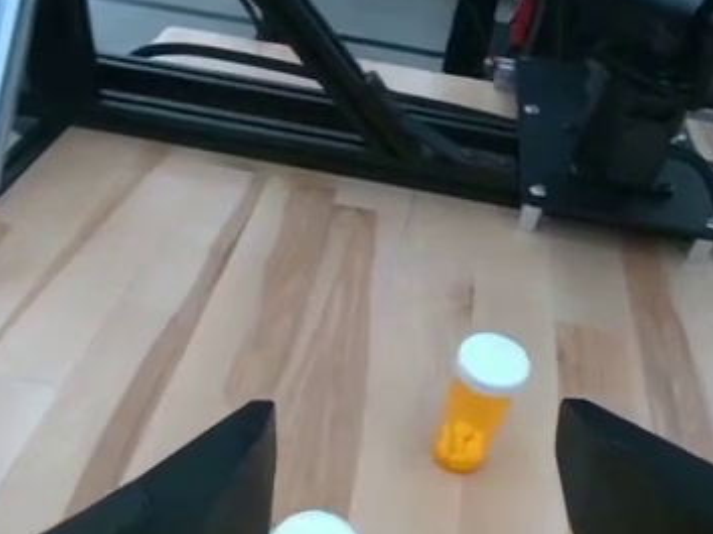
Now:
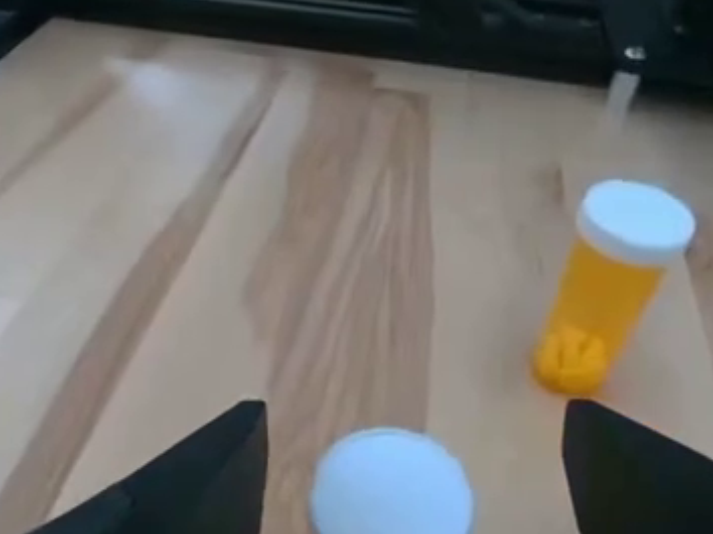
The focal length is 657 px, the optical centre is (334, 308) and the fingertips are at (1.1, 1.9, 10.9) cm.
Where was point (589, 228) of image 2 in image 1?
[461, 369]
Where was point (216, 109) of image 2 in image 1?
[207, 219]
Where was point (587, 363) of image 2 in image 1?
[468, 451]
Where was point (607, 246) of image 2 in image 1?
[471, 383]
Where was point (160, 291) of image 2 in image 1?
[162, 382]
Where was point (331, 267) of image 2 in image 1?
[291, 365]
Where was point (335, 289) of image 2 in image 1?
[293, 384]
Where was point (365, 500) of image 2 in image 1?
out of view
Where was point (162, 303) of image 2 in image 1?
[164, 392]
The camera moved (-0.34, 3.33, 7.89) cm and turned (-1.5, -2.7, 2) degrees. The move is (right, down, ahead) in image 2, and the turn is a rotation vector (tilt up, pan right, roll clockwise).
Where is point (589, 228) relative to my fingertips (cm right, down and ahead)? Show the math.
Match in image 1: (461, 369)
Lens distortion: small
With the camera's turn undone = (461, 369) rotated by (1.5, 2.7, -2) degrees = (495, 347)
Disparity in y = 347 - 228 = 119 px
Pixels from centre = 347 - 308 = 39 px
Depth = (focal length · move down - pixels from centre · move ahead) / disparity = (657 · 3.33 - 39 · 7.89) / 119 = (2187.81 - 307.71) / 119 = 1880.1 / 119 = 15.8 cm
Right of the camera = (x - centre x) · depth / focal length = (589 - 334) · 15.8 / 657 = 6.1 cm
Down from the camera = (y - centre y) · depth / focal length = (228 - 308) · 15.8 / 657 = -1.9 cm
Offset = (right, down, depth) - fingertips = (6.1, -1.9, 15.8) - (1.1, 1.9, 10.9) = (5.0, -3.8, 4.9) cm
Between the fingers? no
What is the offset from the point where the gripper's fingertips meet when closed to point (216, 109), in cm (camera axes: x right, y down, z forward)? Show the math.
Match in image 1: (207, 219)
Lens distortion: small
With the camera's turn undone = (207, 219) rotated by (1.5, 2.7, -2) degrees = (235, 206)
Disparity in y = 206 - 109 = 97 px
Pixels from centre = 206 - 308 = -102 px
Depth = (focal length · move down - pixels from centre · move ahead) / disparity = (657 · 3.33 - (-102) · 7.89) / 97 = (2187.81 - (-804.78)) / 97 = 2992.59 / 97 = 30.9 cm
Right of the camera = (x - centre x) · depth / focal length = (216 - 334) · 30.9 / 657 = -5.5 cm
Down from the camera = (y - centre y) · depth / focal length = (109 - 308) · 30.9 / 657 = -9.4 cm
Offset = (right, down, depth) - fingertips = (-5.5, -9.4, 30.9) - (1.1, 1.9, 10.9) = (-6.6, -11.3, 20.0) cm
Between the fingers? no
